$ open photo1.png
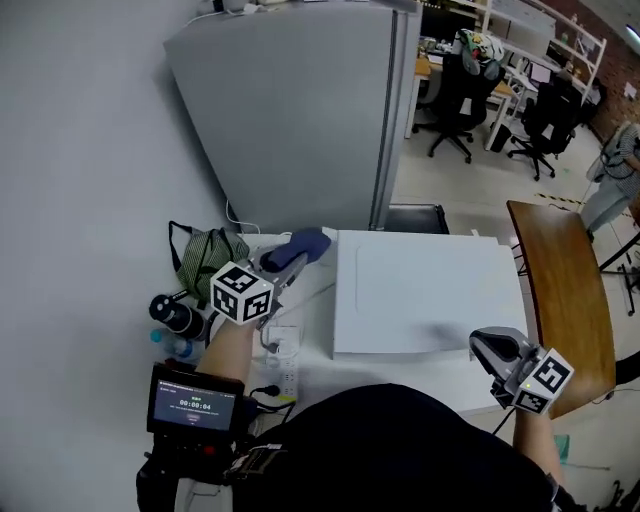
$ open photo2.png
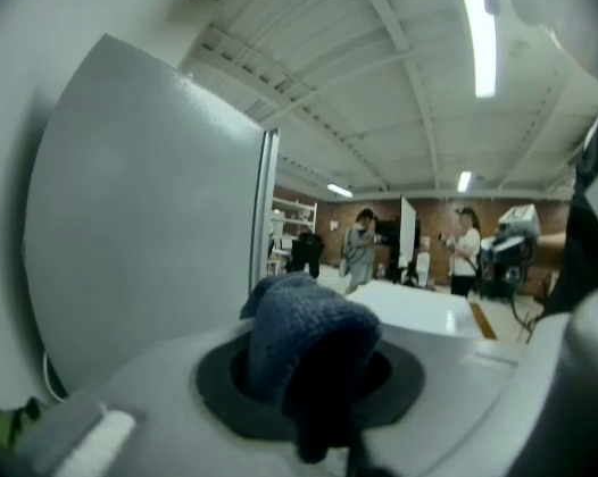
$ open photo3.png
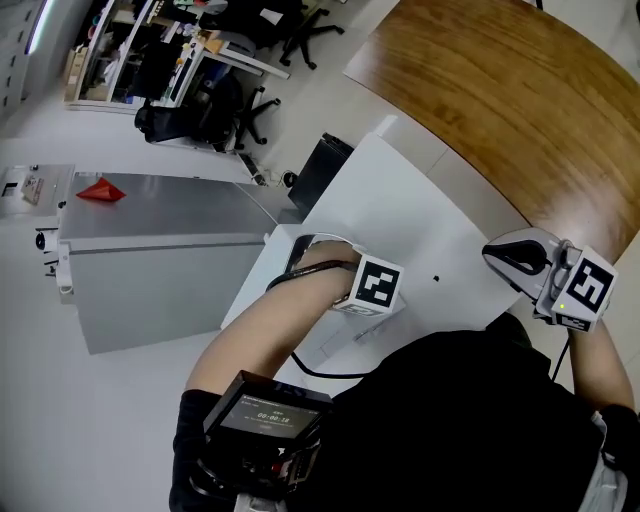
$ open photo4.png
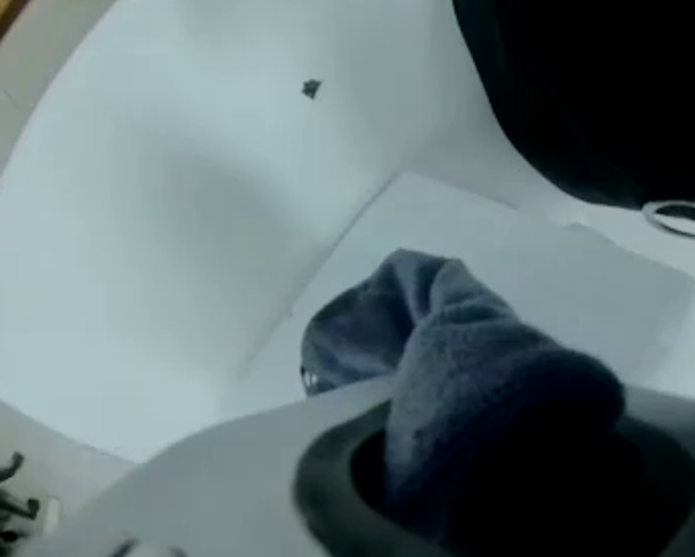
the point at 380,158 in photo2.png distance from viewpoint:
2.90 meters
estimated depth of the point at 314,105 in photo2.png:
1.75 meters
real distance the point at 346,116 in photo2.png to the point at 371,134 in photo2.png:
0.56 meters
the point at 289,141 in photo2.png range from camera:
2.70 meters
